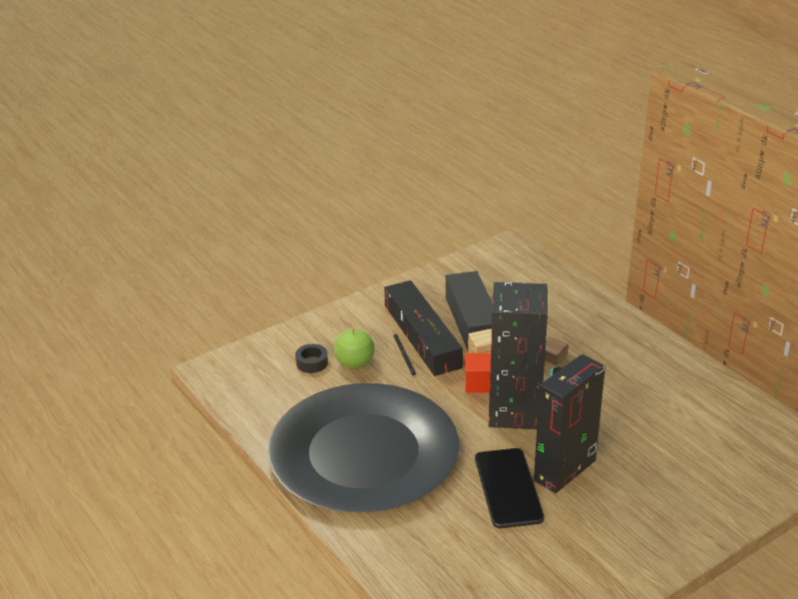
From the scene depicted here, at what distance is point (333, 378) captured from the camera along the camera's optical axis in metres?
1.79

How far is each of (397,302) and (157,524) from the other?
1.09m

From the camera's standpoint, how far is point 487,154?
4.08 meters

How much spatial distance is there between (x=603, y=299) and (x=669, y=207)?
1077 millimetres

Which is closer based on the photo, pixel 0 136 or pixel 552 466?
pixel 552 466

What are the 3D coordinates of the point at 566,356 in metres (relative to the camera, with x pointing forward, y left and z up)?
(1.823, -0.259, -0.089)

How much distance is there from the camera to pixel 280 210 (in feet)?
12.47

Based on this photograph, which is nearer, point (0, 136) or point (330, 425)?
point (330, 425)

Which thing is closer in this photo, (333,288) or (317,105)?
(333,288)

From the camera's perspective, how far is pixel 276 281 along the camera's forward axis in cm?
346.7

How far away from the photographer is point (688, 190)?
2.87 m

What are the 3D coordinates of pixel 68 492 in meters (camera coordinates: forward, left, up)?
(2.760, 0.777, -0.453)

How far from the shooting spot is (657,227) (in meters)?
3.01

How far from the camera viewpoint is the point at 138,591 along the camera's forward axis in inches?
98.85

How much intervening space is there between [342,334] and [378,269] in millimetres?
1724

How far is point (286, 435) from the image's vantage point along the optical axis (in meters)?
1.67

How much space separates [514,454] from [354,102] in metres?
2.99

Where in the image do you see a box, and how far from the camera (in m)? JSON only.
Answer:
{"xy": [517, 353], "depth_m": 1.611}
